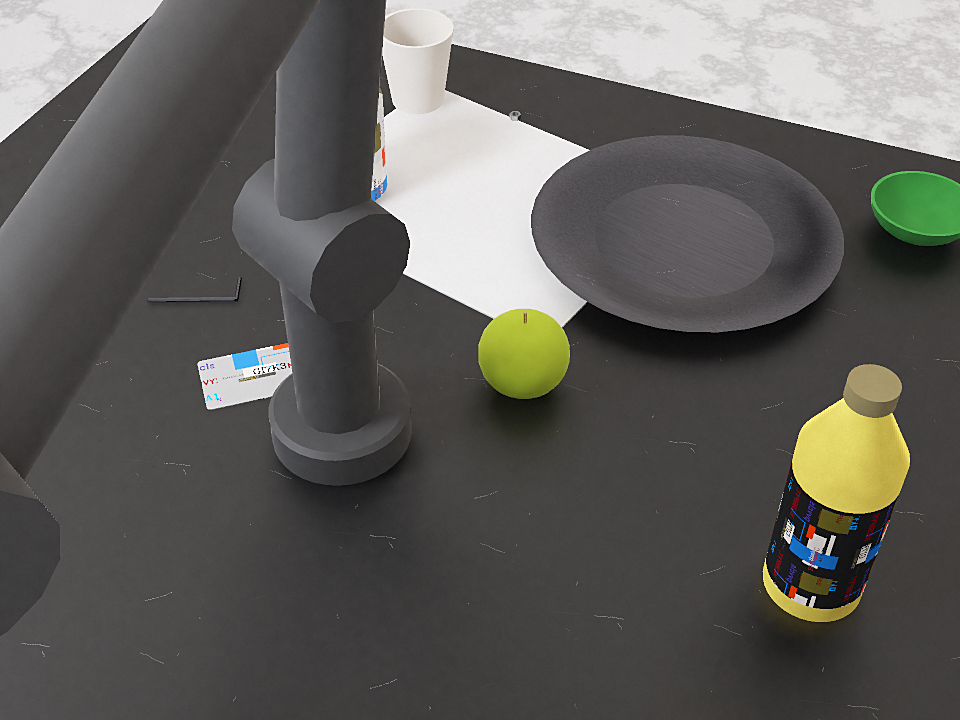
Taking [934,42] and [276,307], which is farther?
[934,42]

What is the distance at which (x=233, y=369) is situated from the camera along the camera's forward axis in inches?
39.27

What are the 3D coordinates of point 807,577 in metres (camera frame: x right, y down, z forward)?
(0.207, 0.137, 0.808)

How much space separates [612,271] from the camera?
107.2cm

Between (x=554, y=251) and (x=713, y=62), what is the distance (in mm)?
1949

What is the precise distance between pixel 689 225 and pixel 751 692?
0.46m

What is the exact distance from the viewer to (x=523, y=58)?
288.7cm

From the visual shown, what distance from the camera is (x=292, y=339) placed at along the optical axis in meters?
0.85

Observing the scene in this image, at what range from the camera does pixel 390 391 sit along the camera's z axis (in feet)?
3.06

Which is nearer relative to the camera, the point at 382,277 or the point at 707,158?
the point at 382,277

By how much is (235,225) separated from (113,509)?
23.3cm

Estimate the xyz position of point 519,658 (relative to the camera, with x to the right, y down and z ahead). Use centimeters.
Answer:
(2.5, 19.0, 81.5)

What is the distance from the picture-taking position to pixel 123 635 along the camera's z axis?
0.83 m

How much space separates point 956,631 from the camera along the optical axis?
83.1 centimetres

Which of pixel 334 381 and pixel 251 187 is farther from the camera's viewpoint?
pixel 334 381

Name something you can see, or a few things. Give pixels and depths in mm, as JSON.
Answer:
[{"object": "bowl", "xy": [918, 207], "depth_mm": 1139}, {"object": "bottle", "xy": [838, 500], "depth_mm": 751}]

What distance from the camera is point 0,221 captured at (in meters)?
1.13

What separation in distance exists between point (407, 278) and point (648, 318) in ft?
0.68
